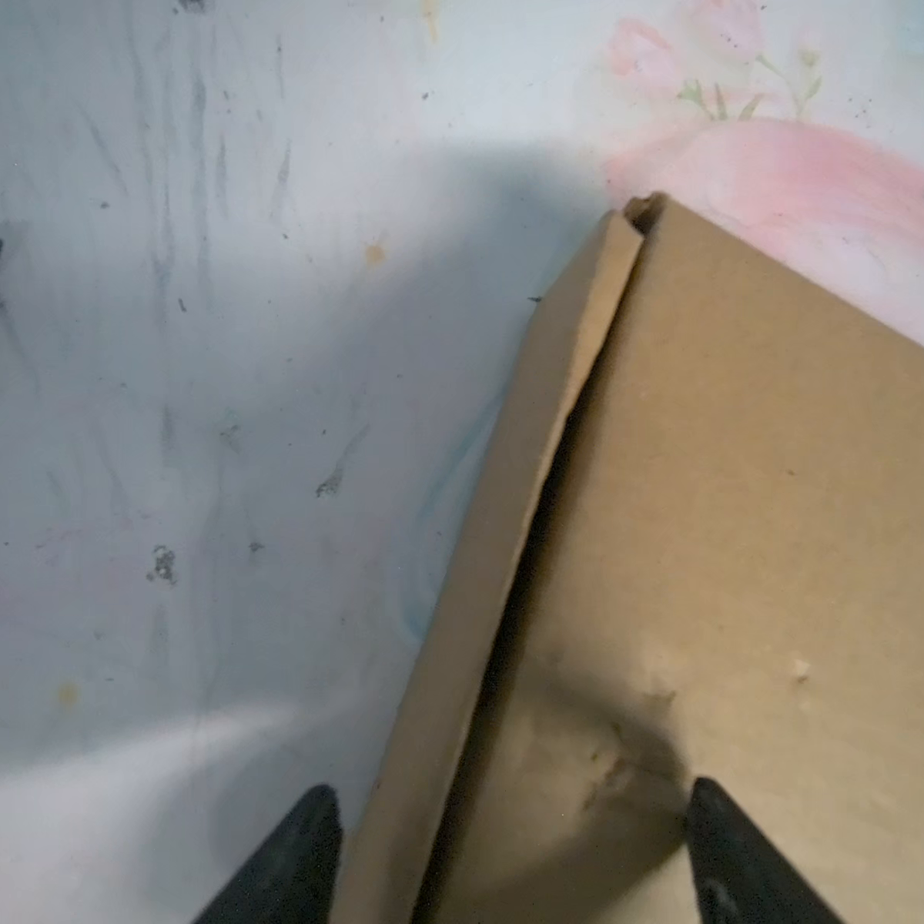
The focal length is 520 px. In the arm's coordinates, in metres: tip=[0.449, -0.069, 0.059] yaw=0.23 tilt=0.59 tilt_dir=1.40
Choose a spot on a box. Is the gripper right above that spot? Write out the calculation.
Box: pixel (847, 598)
Where the gripper would land: (502, 805)
Gap right in the picture ≈ 0.070 m
Gap up in the picture ≈ 0.033 m
Picture right, in the arm's axes = (cos(yaw), sin(yaw)) = (cos(0.23), sin(0.23)) = (0.974, 0.228)
Picture up, in the arm's axes = (-sin(yaw), cos(yaw)) = (-0.228, 0.974)
Move = gap right × picture right + gap up × picture up = 0.070 × (0.974, 0.228) + 0.033 × (-0.228, 0.974) = (0.061, 0.048) m
Target = tip + move = (0.449, -0.069) + (0.061, 0.048) = (0.510, -0.021) m
Length of the move = √(0.061² + 0.048²) = 0.078 m
Lined up (within 0.02 m)? 0.078 ≥ 0.02, so no
